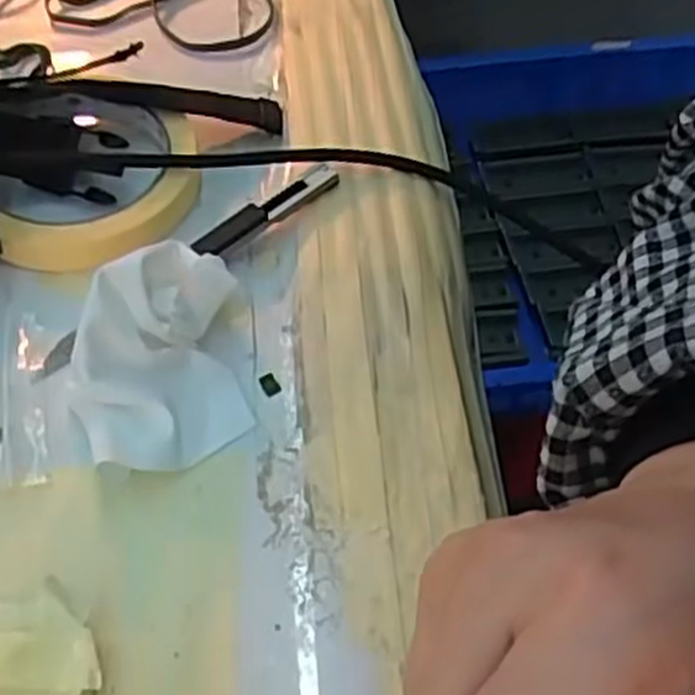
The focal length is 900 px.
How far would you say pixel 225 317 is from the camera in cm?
33.8

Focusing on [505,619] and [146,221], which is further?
[146,221]

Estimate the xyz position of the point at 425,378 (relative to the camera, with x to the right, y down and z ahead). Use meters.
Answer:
(0.028, 0.011, 0.322)

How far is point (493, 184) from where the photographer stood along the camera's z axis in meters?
0.82

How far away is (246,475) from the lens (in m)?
0.30

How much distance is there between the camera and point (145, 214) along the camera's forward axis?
14.04 inches

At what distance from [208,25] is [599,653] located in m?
0.41

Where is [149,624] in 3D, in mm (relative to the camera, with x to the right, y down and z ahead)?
(-58, 82, 267)

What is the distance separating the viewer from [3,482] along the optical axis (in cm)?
29.3

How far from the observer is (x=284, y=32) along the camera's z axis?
447 mm

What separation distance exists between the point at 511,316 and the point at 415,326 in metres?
0.40

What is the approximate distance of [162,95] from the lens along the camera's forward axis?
405 millimetres

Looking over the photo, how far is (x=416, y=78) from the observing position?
0.46 metres

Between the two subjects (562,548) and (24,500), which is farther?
(24,500)

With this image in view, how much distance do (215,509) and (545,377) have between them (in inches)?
14.36

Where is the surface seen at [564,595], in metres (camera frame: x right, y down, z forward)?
(0.034, 0.039, 0.139)

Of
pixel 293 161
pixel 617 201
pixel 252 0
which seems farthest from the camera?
pixel 617 201

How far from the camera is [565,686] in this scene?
0.429 feet

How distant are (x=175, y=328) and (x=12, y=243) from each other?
8.2 cm

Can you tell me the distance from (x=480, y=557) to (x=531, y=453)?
20.65 inches

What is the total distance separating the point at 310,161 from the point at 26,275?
0.12 meters

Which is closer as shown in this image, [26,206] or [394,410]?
[394,410]

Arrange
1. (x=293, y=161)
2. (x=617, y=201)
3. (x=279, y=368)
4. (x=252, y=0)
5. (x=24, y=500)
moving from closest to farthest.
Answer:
(x=24, y=500), (x=279, y=368), (x=293, y=161), (x=252, y=0), (x=617, y=201)
